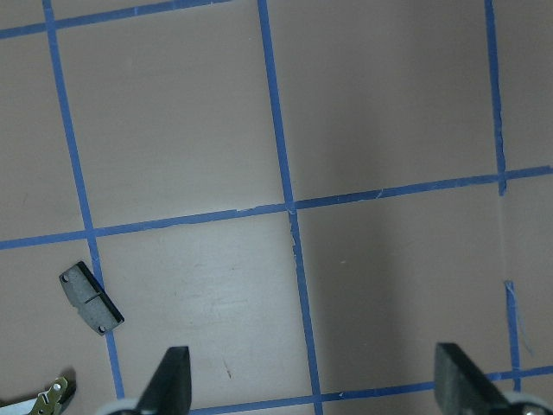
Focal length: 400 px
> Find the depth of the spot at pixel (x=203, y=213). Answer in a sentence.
Looking through the camera, the spot at pixel (x=203, y=213) is about 0.471 m away.
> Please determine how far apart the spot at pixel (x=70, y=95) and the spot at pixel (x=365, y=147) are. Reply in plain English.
Straight-line distance, the spot at pixel (x=70, y=95) to the spot at pixel (x=365, y=147): 0.344 m.
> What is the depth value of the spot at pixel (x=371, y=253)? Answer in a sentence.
The picture puts the spot at pixel (x=371, y=253) at a depth of 0.471 m.
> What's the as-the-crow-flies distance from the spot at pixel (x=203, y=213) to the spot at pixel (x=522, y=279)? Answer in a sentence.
The spot at pixel (x=203, y=213) and the spot at pixel (x=522, y=279) sit about 0.382 m from each other.
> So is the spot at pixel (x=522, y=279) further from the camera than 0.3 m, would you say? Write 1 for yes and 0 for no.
1
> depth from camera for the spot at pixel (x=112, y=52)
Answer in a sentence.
In camera coordinates, the spot at pixel (x=112, y=52) has a depth of 0.453 m.
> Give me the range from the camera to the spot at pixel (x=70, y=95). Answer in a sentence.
From the lens, the spot at pixel (x=70, y=95) is about 0.459 m away.
